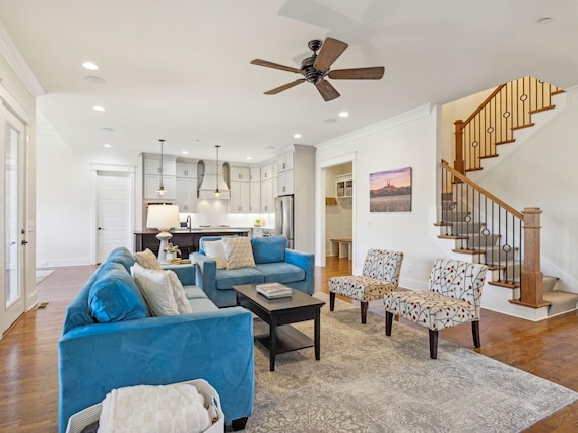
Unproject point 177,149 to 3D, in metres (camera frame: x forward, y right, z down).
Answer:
(7.72, -2.67, -1.60)

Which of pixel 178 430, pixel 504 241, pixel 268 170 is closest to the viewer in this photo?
pixel 178 430

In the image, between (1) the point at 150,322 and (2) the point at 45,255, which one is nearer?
(1) the point at 150,322

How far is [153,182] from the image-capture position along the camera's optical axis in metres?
8.17

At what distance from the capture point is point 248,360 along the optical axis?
5.90ft

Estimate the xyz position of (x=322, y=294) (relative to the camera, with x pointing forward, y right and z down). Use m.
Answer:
(4.78, 0.49, 1.15)

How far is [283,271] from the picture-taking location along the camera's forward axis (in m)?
4.32

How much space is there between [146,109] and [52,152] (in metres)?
4.23

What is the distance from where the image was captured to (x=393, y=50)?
314 centimetres

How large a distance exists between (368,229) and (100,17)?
16.1 feet

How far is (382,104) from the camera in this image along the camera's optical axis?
470 centimetres

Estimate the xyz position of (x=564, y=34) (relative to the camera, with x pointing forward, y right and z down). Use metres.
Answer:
(2.93, 2.45, -1.62)

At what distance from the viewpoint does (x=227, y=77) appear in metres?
3.71

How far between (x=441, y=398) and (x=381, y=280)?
163cm

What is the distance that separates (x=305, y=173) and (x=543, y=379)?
566cm

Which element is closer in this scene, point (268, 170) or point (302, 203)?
point (302, 203)

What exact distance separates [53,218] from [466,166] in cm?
886

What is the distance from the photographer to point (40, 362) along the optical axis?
262 cm

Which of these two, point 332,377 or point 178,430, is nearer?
point 178,430

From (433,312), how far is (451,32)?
240 centimetres

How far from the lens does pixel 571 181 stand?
14.1 ft

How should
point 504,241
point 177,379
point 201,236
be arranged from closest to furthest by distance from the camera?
point 177,379 < point 504,241 < point 201,236

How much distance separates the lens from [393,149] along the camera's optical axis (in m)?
5.47
